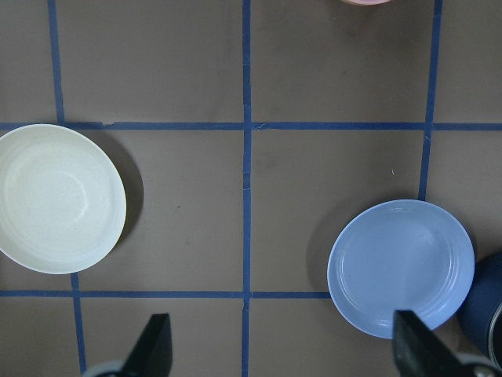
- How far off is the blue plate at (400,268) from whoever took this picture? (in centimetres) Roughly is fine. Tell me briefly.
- Estimated at 51 cm.
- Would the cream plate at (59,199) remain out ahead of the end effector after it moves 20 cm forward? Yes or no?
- Yes.
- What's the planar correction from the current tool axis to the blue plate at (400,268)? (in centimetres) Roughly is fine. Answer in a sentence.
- The in-plane displacement from the gripper axis to the blue plate at (400,268) amounts to 19 cm right and 9 cm down.
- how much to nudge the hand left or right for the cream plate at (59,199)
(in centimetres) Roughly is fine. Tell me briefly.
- 28 cm left.
